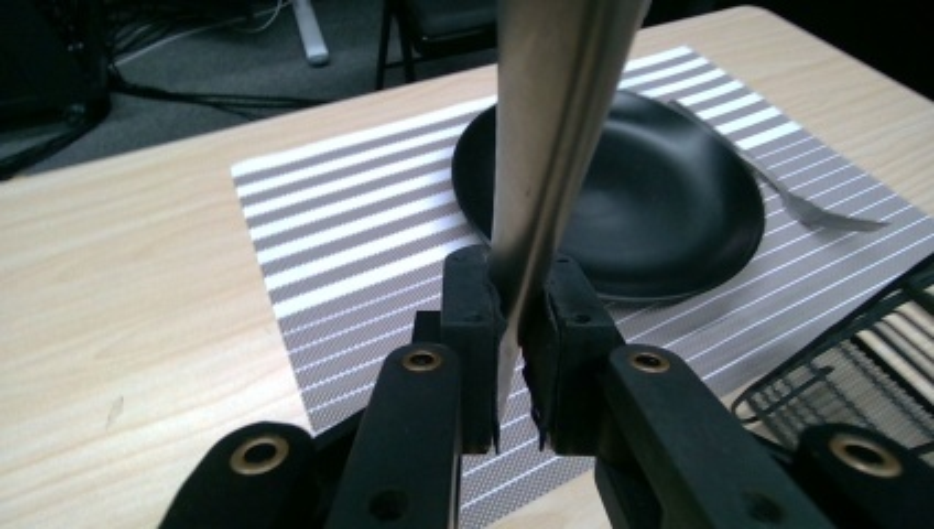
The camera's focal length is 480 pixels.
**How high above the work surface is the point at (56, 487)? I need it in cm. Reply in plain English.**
It's 0.0 cm up.

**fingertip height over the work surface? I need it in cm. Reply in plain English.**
The drop is 15.4 cm.

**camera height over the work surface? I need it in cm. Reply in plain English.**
The camera is at 24.9 cm.

